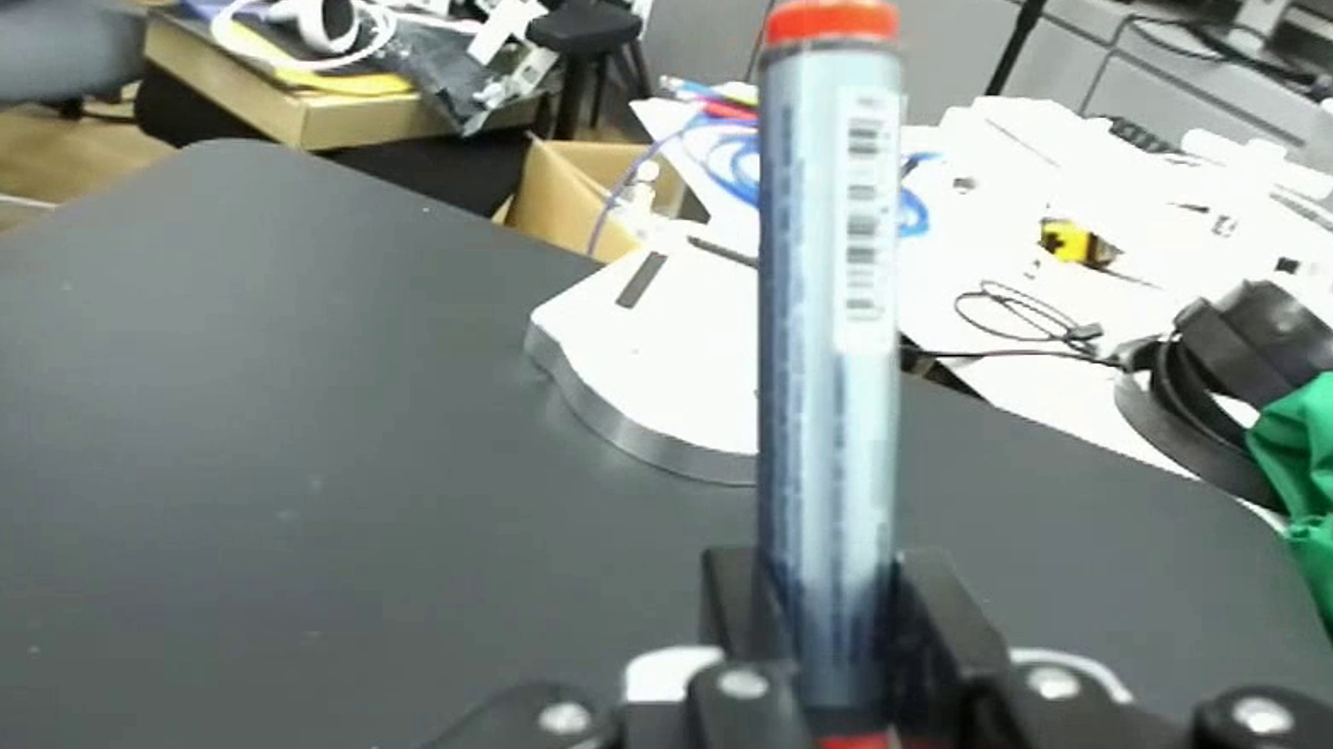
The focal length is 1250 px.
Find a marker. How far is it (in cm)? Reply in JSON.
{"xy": [828, 360], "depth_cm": 16.2}
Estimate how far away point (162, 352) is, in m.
0.57
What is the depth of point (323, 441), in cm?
54.5
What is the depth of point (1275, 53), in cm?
215.5
